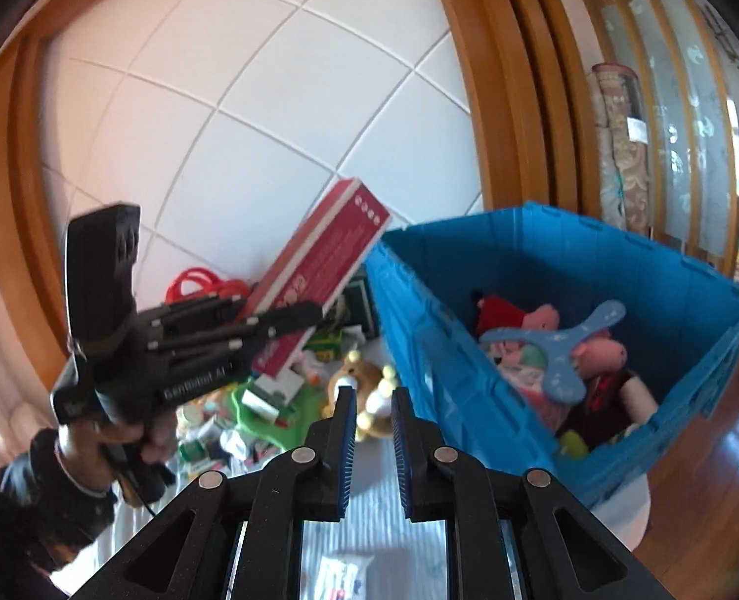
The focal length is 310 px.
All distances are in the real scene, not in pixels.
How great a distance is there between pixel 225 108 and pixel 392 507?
1017 mm

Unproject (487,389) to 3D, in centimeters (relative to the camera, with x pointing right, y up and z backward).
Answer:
(7.3, -5.4, -17.2)

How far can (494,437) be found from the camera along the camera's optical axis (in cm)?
15.1

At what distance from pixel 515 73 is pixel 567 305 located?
27.10 inches

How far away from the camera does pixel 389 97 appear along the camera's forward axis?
75.9cm

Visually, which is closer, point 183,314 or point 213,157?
point 183,314

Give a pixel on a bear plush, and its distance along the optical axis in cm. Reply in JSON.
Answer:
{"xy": [368, 389], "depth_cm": 49.9}

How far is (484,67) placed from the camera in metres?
0.654

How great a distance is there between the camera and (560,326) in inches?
22.12

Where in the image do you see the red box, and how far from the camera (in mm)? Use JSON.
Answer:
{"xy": [323, 260], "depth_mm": 200}

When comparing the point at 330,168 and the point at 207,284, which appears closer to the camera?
the point at 207,284

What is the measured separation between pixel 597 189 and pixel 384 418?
3.491 ft

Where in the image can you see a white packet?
(343,581)

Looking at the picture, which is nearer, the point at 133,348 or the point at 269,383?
the point at 133,348

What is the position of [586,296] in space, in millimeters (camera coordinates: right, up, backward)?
(409, 12, -471)

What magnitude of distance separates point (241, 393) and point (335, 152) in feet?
2.222

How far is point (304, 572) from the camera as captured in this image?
0.284 metres

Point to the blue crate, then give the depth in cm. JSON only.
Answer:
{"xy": [427, 354], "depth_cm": 24.4}

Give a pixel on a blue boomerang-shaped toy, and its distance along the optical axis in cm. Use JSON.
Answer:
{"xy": [565, 349], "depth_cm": 36.1}

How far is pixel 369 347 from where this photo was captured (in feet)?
2.504

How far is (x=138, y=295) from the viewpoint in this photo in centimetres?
82.9

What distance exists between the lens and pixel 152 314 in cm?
18.3
